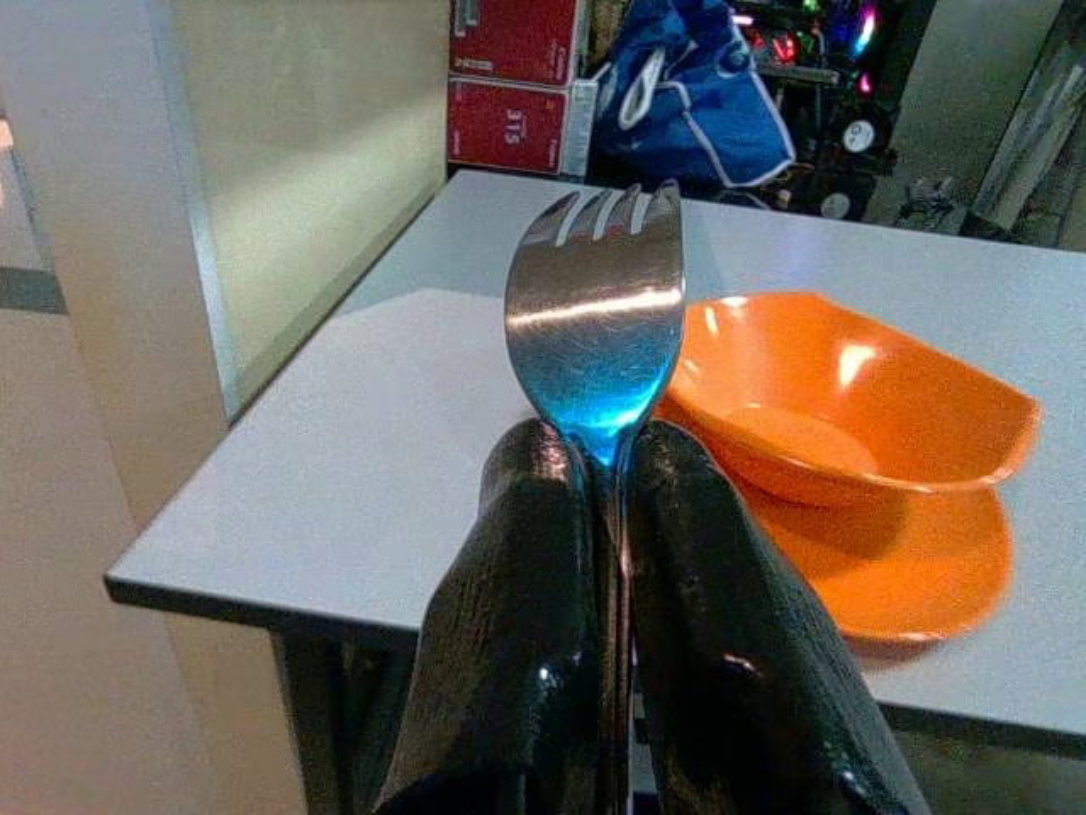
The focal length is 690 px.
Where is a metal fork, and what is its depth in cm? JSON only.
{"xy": [594, 304], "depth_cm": 10.7}
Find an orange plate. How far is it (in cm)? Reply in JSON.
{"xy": [820, 403], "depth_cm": 37.6}
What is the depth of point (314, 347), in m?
0.416
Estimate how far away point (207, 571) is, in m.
0.268
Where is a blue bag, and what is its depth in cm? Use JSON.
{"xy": [688, 114], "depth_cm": 84.9}
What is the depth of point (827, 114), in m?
1.039
